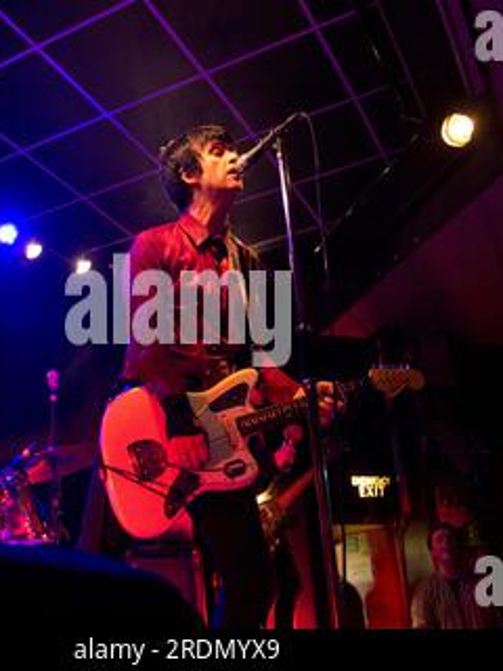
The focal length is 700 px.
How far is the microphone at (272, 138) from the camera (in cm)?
251.1
